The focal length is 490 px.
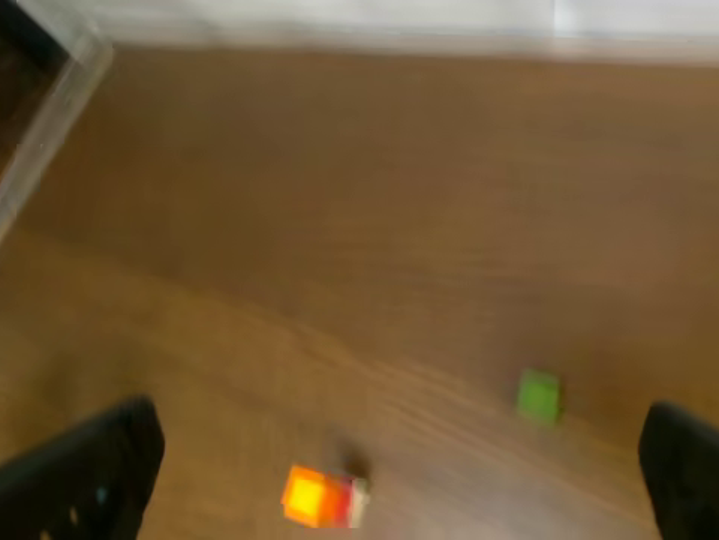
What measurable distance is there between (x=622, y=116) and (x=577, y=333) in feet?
0.76

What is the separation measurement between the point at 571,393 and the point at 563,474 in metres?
0.06

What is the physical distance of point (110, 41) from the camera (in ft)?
2.98

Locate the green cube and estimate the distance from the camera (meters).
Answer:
(538, 393), 0.358 meters

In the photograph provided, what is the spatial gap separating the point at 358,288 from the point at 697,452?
1.362ft

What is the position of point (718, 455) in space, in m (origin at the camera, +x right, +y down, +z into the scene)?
(0.057, 0.029, 0.073)

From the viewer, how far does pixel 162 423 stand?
0.50 metres

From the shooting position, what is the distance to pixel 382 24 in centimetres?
61.7

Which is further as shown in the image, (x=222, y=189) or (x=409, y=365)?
(x=222, y=189)

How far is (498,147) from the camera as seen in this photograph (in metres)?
0.50

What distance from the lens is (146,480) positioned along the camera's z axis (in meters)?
0.10

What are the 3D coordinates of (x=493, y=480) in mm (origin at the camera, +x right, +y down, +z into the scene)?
(102, 159, 361)

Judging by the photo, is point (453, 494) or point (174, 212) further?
point (174, 212)

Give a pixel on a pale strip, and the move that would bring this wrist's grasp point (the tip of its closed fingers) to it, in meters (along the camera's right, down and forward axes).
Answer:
[11, 179], offset (-0.556, -0.175, 0.718)

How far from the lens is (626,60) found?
490 mm

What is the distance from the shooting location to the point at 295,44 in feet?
2.33

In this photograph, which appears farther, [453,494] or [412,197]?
[412,197]

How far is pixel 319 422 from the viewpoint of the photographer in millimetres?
439

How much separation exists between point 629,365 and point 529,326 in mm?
82
